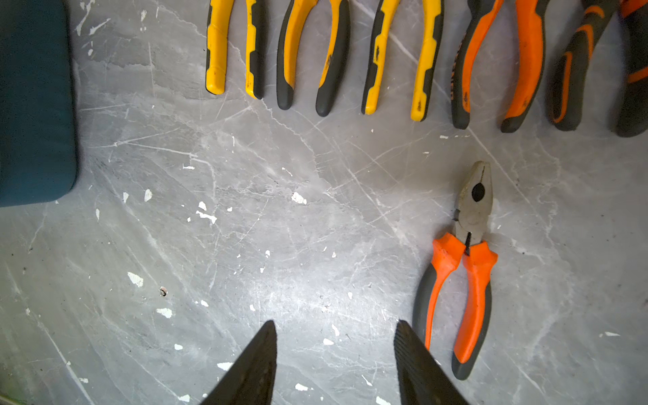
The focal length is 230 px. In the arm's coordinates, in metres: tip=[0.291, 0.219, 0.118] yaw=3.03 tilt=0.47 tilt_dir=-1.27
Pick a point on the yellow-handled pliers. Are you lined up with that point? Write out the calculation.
Yellow-handled pliers: pixel (428, 54)
Where the gripper would land: (356, 259)
Error right in the image ≈ 0.054 m
Error up in the image ≈ 0.151 m
Image right, in the arm's axes = (cos(yaw), sin(yaw)) = (cos(3.03), sin(3.03)) = (-0.994, 0.111)
Image up, in the arm's axes = (-sin(yaw), cos(yaw)) = (-0.111, -0.994)
Move = error right × image right + error up × image up = 0.054 × (-0.994, 0.111) + 0.151 × (-0.111, -0.994) = (-0.070, -0.144) m
Goal = tip + move = (0.291, 0.219) + (-0.070, -0.144) = (0.221, 0.075) m
Distance to move = √((-0.070)² + (-0.144)²) = 0.160 m
Lined up (within 0.02 m)? 0.160 ≥ 0.02, so no
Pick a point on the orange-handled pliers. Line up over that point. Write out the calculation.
Orange-handled pliers: pixel (464, 243)
Where the gripper would land: (356, 259)
Error right in the image ≈ 0.083 m
Error up in the image ≈ 0.019 m
Image right, in the arm's axes = (cos(yaw), sin(yaw)) = (cos(3.03), sin(3.03)) = (-0.994, 0.111)
Image up, in the arm's axes = (-sin(yaw), cos(yaw)) = (-0.111, -0.994)
Move = error right × image right + error up × image up = 0.083 × (-0.994, 0.111) + 0.019 × (-0.111, -0.994) = (-0.085, -0.010) m
Goal = tip + move = (0.291, 0.219) + (-0.085, -0.010) = (0.206, 0.209) m
Distance to move = √((-0.085)² + (-0.010)²) = 0.086 m
Lined up to begin with (within 0.02 m)? 0.086 ≥ 0.02, so no
